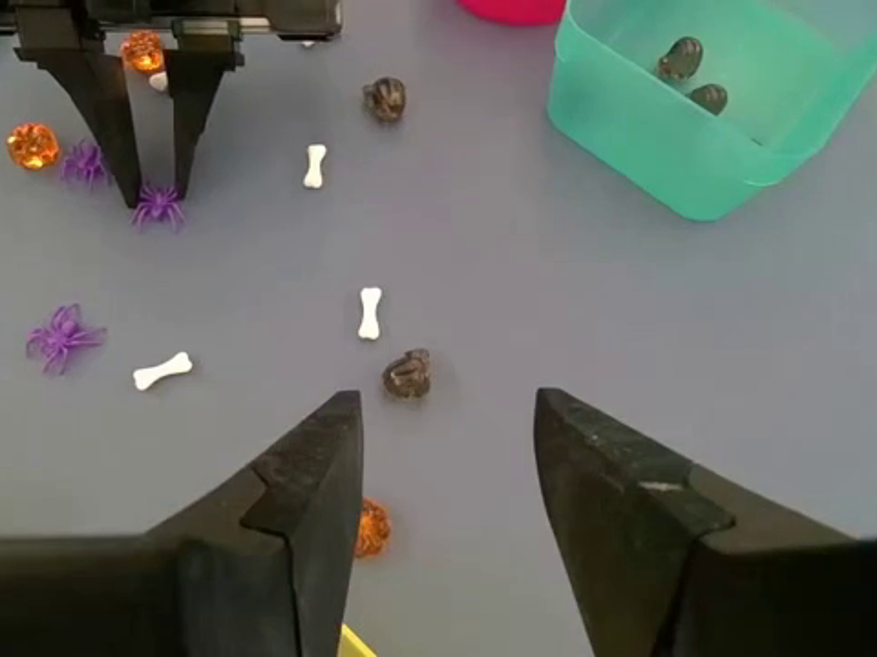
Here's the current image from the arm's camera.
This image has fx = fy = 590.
If the image were mirrored left to right before planning, on which side, right or left, would the purple spider at column 61, row 336 appear?
right
Which direction, left or right, do you sweep the purple spider at column 61, row 336 to get it closer to the gripper, as the camera sees it?
right
Want the teal bin at column 797, row 52 closer to the image centre? Push it from which side, right or left?
right
